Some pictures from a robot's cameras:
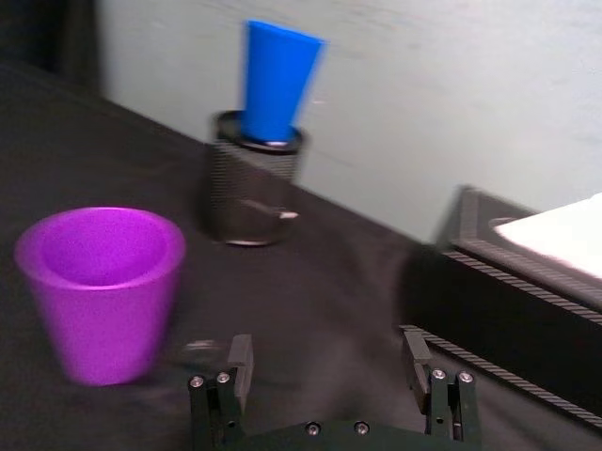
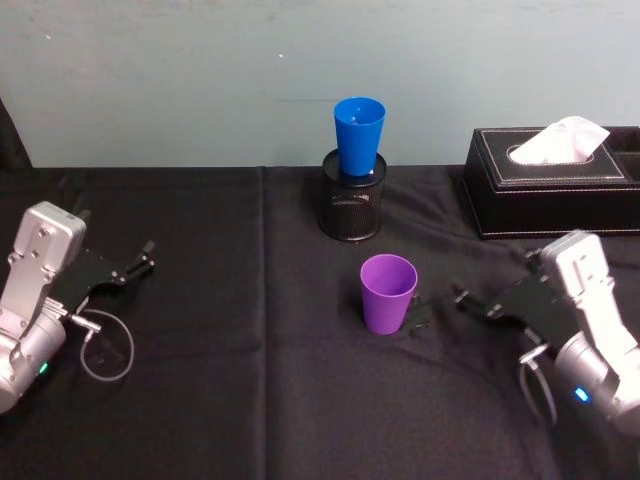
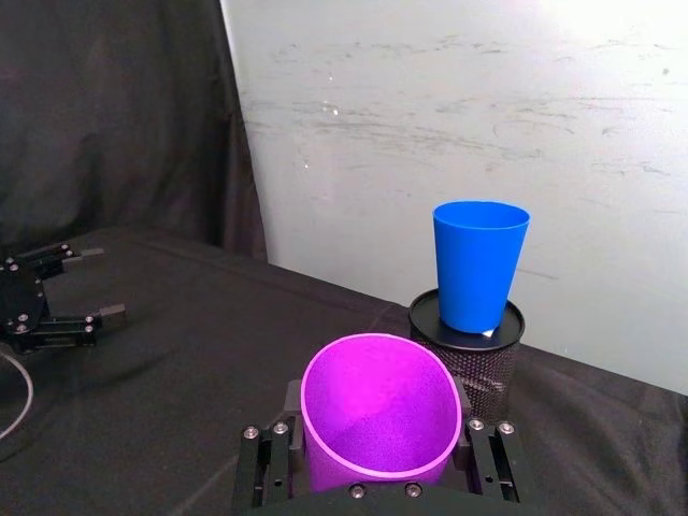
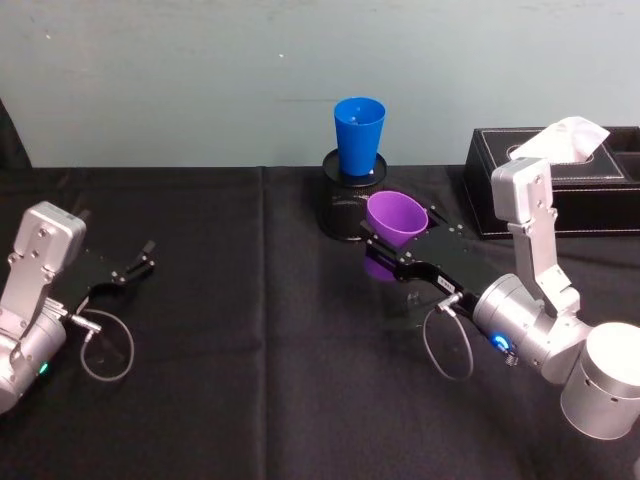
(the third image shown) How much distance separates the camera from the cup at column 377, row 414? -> 16.9cm.
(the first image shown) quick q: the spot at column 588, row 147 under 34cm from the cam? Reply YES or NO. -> NO.
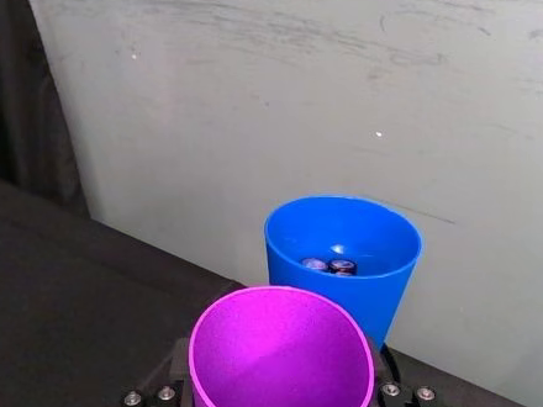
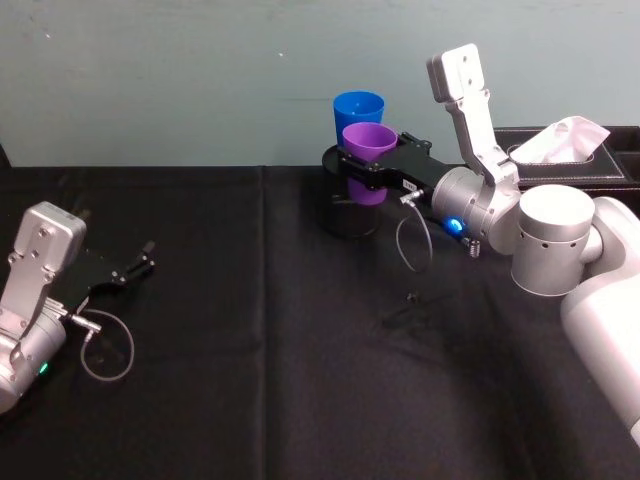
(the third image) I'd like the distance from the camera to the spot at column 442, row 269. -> 29.3cm.
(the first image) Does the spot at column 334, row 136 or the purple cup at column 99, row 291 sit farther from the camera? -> The spot at column 334, row 136.
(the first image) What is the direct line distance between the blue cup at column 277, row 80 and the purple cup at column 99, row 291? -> 19.6cm.
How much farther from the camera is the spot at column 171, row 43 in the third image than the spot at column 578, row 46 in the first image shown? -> 26.6cm.
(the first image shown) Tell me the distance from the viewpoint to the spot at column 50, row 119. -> 44.8cm.
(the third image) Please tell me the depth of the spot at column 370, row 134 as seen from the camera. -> 77.2cm.
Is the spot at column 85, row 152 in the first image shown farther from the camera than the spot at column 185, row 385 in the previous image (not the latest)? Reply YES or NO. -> YES.
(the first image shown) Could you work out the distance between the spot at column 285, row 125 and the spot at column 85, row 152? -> 24.8cm.
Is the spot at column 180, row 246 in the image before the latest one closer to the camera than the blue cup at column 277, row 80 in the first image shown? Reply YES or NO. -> NO.
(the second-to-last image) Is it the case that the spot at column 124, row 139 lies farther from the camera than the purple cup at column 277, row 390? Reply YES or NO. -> YES.
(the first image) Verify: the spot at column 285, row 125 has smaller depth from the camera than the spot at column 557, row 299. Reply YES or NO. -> NO.
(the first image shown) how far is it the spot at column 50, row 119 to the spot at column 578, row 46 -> 69.4cm.
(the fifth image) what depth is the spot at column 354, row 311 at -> 19.8cm.
